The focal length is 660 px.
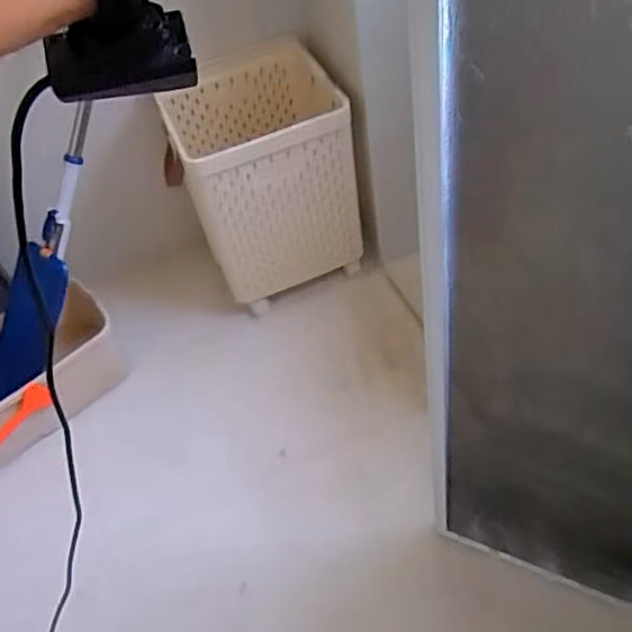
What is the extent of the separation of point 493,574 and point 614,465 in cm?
48.9

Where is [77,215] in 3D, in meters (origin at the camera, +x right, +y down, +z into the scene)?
(-0.602, -0.254, 1.648)

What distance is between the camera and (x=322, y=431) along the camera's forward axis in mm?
1410

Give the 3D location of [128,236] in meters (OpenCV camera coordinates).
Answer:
(-0.486, -0.206, 1.698)

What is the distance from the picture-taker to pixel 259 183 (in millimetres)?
1293

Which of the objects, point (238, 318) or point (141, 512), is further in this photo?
point (238, 318)

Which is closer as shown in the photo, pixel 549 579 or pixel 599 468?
pixel 599 468

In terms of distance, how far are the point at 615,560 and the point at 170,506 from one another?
0.834 metres

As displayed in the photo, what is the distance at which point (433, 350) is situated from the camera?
0.760 meters

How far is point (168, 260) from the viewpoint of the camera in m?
1.750

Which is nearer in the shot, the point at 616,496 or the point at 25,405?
the point at 616,496

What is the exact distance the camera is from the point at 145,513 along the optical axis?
1330mm

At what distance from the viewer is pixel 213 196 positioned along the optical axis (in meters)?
1.290

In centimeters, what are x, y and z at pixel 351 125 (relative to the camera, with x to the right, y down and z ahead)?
(6.6, -35.4, 122.0)

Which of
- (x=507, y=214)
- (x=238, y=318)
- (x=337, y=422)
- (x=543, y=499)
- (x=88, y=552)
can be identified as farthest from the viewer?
(x=238, y=318)

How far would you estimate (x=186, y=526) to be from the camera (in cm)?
132.2

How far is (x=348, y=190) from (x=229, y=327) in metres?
0.440

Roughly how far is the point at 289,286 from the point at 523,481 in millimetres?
774

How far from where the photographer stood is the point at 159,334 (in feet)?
5.040

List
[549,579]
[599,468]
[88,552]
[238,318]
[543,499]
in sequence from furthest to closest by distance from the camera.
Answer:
[238,318] > [88,552] > [549,579] > [543,499] > [599,468]

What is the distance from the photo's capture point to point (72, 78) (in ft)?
1.029

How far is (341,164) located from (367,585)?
81.1cm

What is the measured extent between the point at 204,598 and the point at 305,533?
0.738 feet
